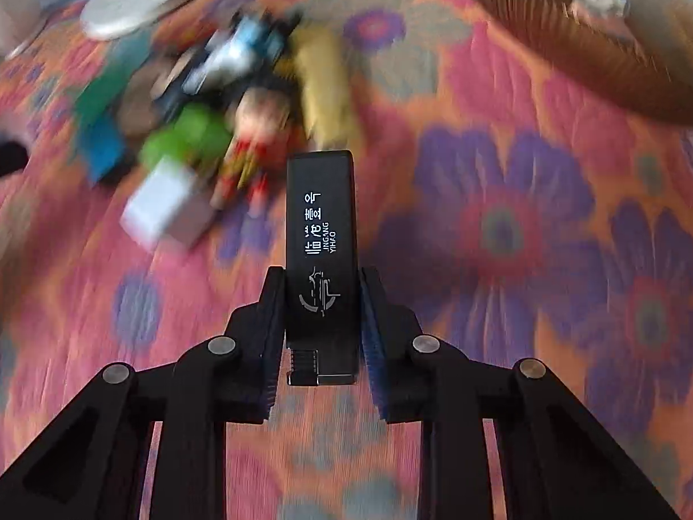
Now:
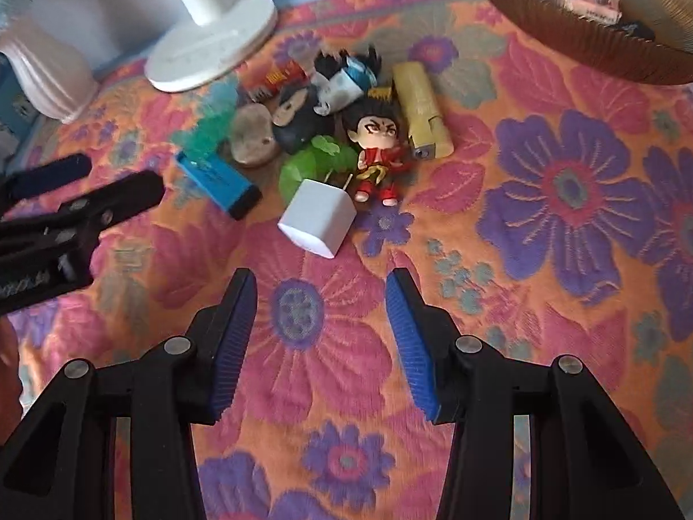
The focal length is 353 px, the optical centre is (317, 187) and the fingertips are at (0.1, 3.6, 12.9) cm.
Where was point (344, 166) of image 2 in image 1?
[213, 151]
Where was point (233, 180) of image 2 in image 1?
[107, 149]
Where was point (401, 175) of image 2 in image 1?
[284, 172]
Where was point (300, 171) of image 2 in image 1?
[158, 152]
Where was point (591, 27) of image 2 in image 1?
[580, 31]
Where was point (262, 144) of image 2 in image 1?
[147, 112]
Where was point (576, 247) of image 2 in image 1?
[487, 310]
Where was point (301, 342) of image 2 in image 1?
[136, 341]
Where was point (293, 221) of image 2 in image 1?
[142, 206]
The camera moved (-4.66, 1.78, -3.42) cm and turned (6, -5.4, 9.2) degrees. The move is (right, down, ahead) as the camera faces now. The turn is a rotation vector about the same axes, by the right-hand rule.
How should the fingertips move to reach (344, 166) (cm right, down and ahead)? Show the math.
Same point in image 1: (213, 151)
Lens distortion: small
Without the rotation = (213, 151) rotated by (-6, 5.4, -9.2) degrees = (247, 202)
Disparity in x = 247 - 344 = -97 px
Pixels from centre = 247 - 317 = -70 px
Depth = (focal length × move right - pixels from centre × move ahead) / disparity = (353 × (-4.66) - (-70) × (-3.42)) / (-97) = (-1644.98 - 239.4) / (-97) = -1884.38 / (-97) = 19.4 cm
Right of the camera = (x - centre x) × depth / focal length = (344 - 317) × 19.4 / 353 = 1.5 cm
Down from the camera = (y - centre y) × depth / focal length = (166 - 187) × 19.4 / 353 = -1.2 cm
From the fingertips = (right, down, depth) - fingertips = (1.5, -1.2, 19.4) - (0.1, 3.6, 12.9) = (1.4, -4.8, 6.5) cm
Between the fingers? no
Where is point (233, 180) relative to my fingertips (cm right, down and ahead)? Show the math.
Same point in image 1: (107, 149)
Lens distortion: too large to triangulate
Estimated depth ≈ 21.4 cm
Right of the camera = (x - centre x) × depth / focal length = (233 - 317) × 21.4 / 353 = -5.1 cm
Down from the camera = (y - centre y) × depth / focal length = (180 - 187) × 21.4 / 353 = -0.4 cm
From the fingertips = (right, down, depth) - fingertips = (-5.1, -0.4, 21.4) - (0.1, 3.6, 12.9) = (-5.2, -4.0, 8.5) cm
Between the fingers? no
